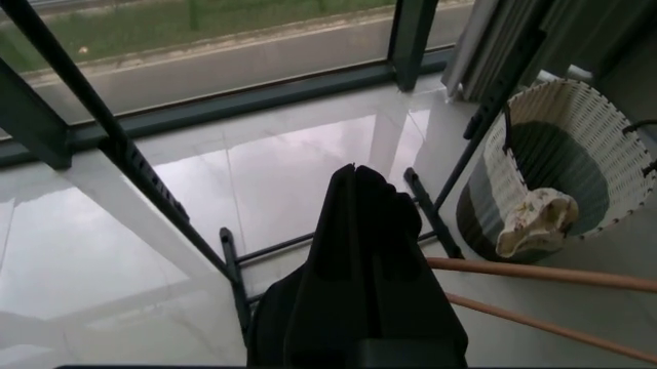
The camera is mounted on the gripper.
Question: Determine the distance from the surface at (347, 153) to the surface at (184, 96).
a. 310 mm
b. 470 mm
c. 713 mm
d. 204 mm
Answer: c. 713 mm

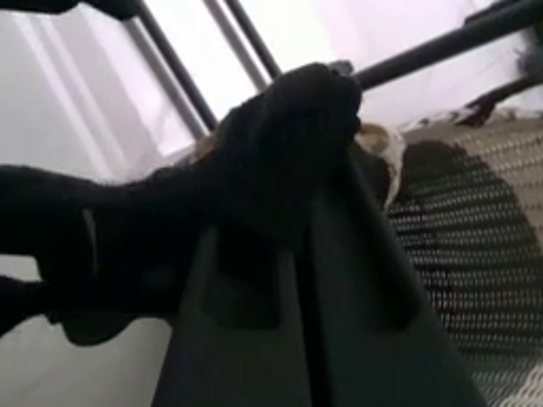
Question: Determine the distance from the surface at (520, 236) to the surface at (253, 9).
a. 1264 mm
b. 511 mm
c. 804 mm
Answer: b. 511 mm

